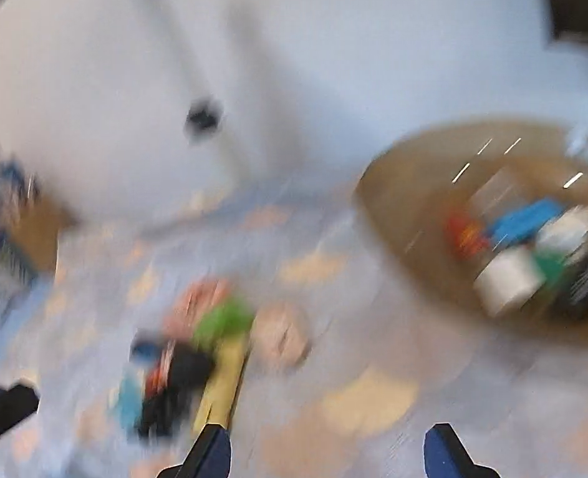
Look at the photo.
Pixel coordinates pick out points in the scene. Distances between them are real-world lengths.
distance pixel [9, 364] to pixel [351, 51]: 21.9 inches
distance pixel [506, 255] to pixel [446, 342]: 2.9 inches
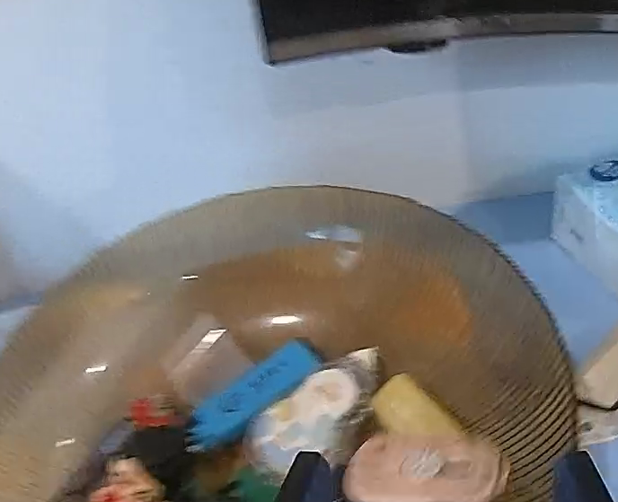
distance pixel [237, 418] to pixel [164, 440]: 1.6 inches
distance pixel [557, 4] to pixel [530, 409]: 6.5 inches
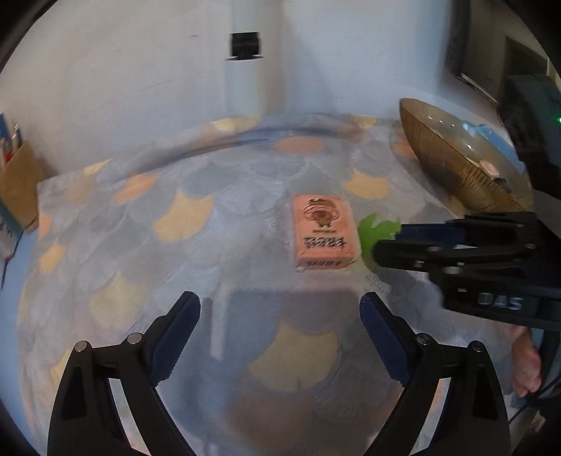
distance pixel [246, 115] to pixel [345, 118]: 5.4 inches
distance pixel [349, 306] to pixel [252, 52]: 9.6 inches
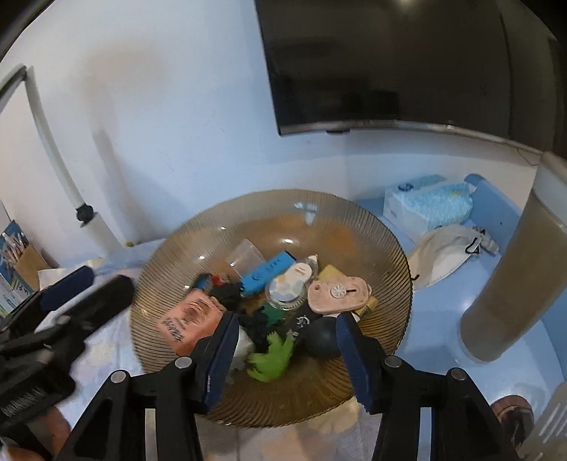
distance pixel [213, 184] to pixel [272, 219]: 5.1 inches
distance pixel [395, 210] to pixel [115, 244]: 18.2 inches
